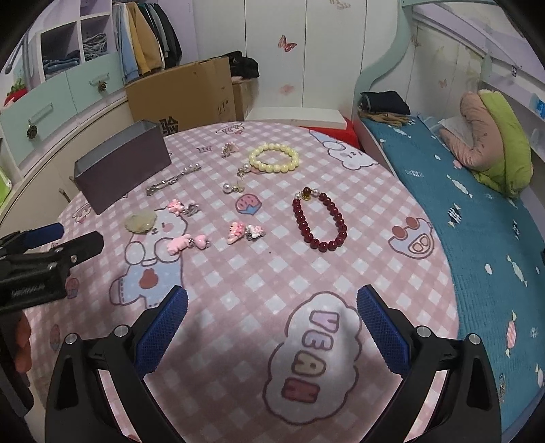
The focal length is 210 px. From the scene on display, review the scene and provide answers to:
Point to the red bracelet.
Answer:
(319, 222)

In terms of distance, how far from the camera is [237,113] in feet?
3.743

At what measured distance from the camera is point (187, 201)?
0.740 ft

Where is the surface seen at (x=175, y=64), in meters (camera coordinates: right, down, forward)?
(-0.660, -1.097, 0.978)

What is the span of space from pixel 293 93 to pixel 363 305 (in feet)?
5.121

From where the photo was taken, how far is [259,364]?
11.8 cm

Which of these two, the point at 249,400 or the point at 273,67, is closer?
the point at 249,400

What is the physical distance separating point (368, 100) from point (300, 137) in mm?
1106

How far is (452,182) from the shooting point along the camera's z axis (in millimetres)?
713

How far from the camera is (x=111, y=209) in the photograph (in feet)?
0.747

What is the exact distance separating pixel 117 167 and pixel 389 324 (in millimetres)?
323

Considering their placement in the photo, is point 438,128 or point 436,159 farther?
point 438,128

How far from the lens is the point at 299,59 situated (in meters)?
1.085

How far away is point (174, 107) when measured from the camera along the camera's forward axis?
29.34 inches

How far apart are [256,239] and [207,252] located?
0.150 feet

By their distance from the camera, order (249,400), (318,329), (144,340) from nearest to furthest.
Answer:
(144,340) < (249,400) < (318,329)

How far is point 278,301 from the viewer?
148 millimetres

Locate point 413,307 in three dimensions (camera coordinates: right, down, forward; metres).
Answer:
(0.111, 0.063, 0.133)
